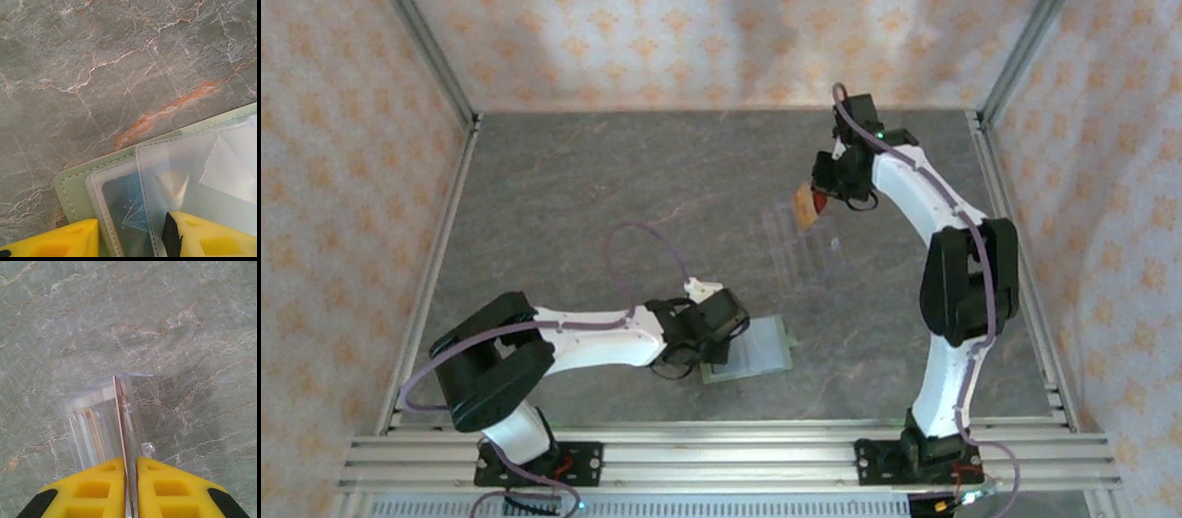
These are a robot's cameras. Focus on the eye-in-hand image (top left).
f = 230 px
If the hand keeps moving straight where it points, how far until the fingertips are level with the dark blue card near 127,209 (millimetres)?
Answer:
About 5 mm, forward only.
